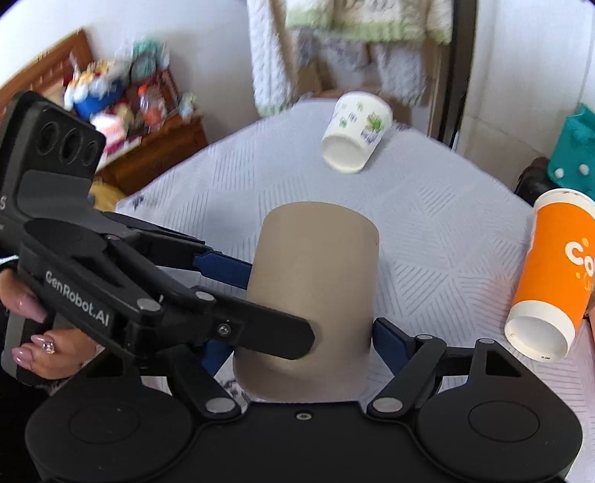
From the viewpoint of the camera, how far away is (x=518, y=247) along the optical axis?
0.720 feet

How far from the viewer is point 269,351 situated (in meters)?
0.10

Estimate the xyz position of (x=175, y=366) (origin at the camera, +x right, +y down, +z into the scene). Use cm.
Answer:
(-3.6, 3.6, 7.0)

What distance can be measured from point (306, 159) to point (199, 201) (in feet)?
0.45

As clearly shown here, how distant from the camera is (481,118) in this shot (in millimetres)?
715

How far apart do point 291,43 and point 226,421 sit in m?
0.99

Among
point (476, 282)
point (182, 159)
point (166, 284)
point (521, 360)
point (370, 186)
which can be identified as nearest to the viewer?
point (166, 284)

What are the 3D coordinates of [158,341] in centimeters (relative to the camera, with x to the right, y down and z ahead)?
(-4.1, 2.9, 7.1)

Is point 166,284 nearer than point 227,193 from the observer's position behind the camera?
Yes

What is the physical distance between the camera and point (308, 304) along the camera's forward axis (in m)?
0.11

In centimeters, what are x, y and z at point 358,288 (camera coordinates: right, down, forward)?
(2.8, 2.1, 12.5)

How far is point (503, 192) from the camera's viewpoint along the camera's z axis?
0.876 ft

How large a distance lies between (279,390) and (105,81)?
1.15 metres

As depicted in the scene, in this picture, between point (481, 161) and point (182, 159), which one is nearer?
point (481, 161)

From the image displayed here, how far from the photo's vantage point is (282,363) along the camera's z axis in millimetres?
104

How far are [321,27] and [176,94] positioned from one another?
2.554 feet

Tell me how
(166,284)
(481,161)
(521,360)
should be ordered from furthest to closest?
(481,161) → (521,360) → (166,284)

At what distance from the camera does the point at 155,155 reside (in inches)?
36.57

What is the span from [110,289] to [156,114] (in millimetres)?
1053

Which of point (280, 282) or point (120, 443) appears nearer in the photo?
point (120, 443)

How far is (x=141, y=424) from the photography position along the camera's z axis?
0.139 ft

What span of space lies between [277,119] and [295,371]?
38.7 centimetres

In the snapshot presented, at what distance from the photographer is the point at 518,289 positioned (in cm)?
16.7
